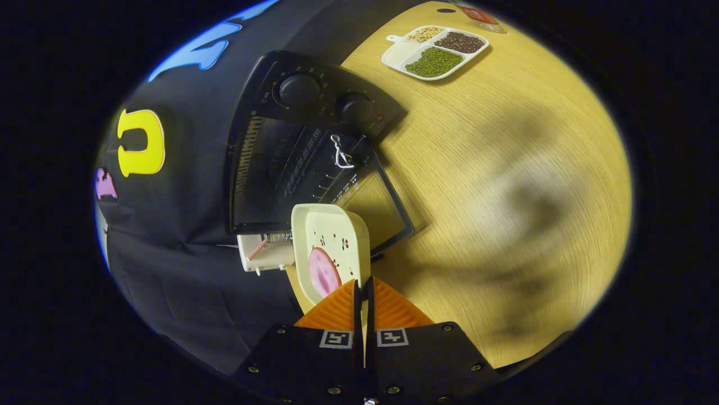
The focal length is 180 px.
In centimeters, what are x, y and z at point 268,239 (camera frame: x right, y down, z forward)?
(-22.2, 8.8, 38.1)

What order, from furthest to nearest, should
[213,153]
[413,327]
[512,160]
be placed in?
[213,153], [512,160], [413,327]

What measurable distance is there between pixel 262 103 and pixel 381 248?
7.74 inches

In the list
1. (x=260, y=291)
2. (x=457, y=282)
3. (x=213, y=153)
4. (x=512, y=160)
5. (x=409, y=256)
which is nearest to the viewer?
(x=512, y=160)

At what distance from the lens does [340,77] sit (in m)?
0.12

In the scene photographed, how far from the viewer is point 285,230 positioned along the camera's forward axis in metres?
0.33

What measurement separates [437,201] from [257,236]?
44.2 cm

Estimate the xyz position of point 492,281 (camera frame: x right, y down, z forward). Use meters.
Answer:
(0.130, 0.085, 0.130)

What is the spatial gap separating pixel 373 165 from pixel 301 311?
105.9 cm

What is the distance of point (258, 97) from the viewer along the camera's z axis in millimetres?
105

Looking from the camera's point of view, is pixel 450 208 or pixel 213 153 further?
pixel 213 153

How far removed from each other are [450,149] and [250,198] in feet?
1.02

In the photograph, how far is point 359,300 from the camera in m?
0.11

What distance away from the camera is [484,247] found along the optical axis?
0.464 feet

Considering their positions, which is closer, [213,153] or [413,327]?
[413,327]

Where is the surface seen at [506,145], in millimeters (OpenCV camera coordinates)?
(136, -64, 119)

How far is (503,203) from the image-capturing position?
0.420 feet

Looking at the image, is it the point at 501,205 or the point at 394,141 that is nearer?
the point at 501,205

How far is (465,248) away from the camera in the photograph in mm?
157

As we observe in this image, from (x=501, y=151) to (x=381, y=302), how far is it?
0.583 ft

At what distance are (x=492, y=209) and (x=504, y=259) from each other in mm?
57

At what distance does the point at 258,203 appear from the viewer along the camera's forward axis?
11.43 inches

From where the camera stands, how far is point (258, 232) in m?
0.30
